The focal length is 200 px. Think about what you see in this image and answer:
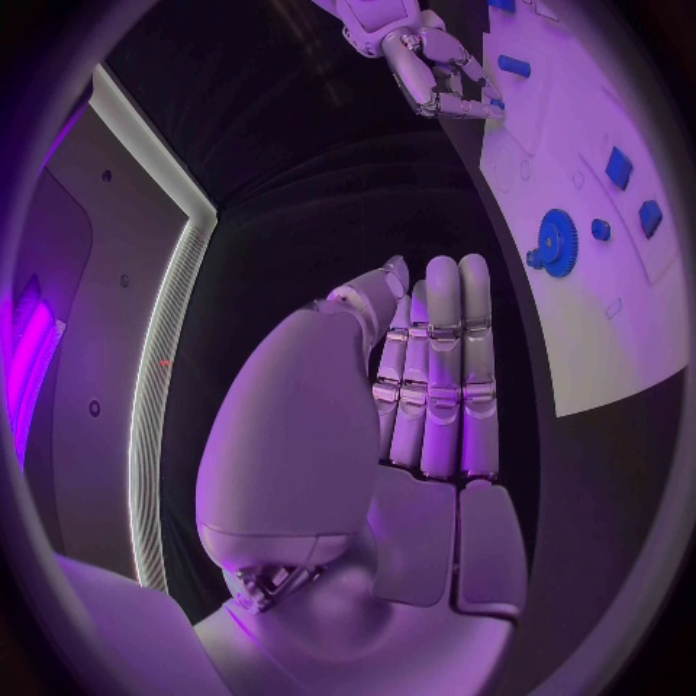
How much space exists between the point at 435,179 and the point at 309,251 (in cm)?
52.8

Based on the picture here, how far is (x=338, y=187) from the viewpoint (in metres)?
0.766

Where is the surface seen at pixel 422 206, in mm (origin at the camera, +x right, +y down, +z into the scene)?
(240, -382, 569)

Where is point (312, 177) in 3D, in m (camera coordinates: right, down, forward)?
(-0.205, -0.724, 0.879)

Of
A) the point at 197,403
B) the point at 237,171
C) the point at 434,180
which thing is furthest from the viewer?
the point at 237,171

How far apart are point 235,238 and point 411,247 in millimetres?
1087

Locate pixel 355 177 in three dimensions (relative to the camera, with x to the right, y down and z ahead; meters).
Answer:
(0.021, -0.601, 0.740)

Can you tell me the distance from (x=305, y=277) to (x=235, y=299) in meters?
0.420

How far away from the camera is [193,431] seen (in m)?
0.734

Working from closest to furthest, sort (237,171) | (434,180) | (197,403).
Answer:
(434,180) < (197,403) < (237,171)

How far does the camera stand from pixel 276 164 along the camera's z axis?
41.02 inches

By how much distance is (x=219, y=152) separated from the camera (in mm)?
987

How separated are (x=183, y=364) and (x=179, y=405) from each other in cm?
19.8

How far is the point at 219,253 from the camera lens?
1098 mm

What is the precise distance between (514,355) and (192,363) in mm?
1369

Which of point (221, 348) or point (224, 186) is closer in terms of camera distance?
point (221, 348)

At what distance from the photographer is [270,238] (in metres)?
0.864

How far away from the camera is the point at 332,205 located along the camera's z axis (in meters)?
0.745

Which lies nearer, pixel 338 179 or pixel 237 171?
pixel 338 179

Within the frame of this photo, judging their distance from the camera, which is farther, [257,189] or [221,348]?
[257,189]

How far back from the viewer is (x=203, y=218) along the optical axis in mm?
1252

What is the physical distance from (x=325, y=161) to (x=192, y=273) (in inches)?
44.71

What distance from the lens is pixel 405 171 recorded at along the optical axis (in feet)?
2.107
